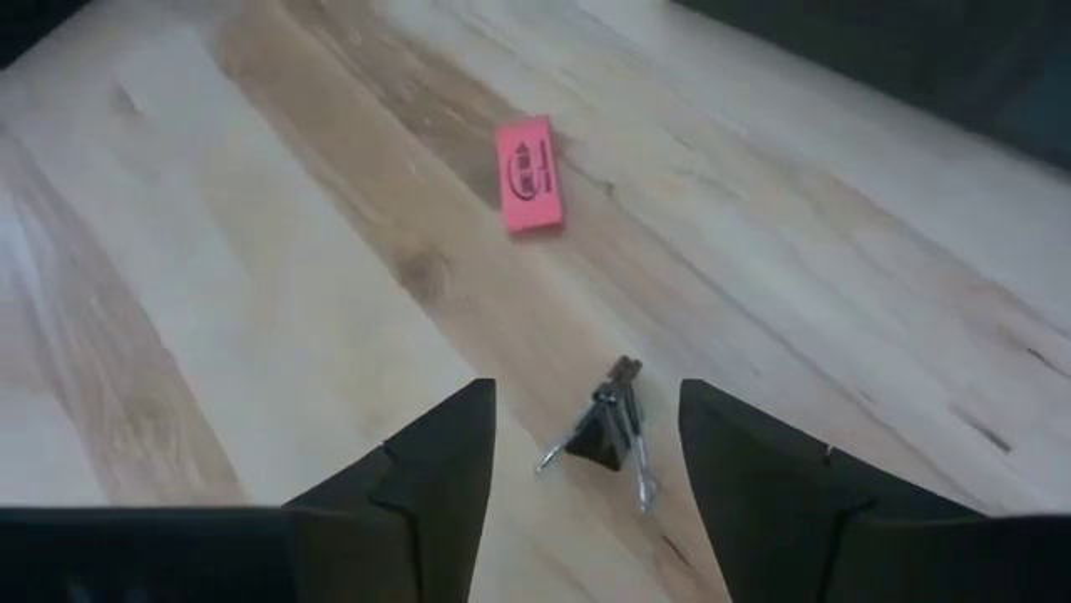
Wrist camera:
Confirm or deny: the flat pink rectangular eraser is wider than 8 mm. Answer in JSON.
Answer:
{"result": true}
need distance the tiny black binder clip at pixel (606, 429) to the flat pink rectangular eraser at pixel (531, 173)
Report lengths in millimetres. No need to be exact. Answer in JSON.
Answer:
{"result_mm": 100}
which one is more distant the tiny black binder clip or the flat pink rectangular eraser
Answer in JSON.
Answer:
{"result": "flat pink rectangular eraser"}
